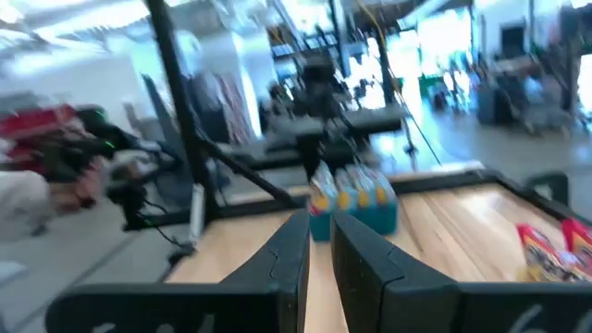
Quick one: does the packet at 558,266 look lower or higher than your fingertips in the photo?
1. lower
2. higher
1
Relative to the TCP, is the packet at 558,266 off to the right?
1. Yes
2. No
1
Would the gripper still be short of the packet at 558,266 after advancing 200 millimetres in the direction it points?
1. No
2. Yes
1
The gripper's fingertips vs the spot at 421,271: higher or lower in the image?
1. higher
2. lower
1
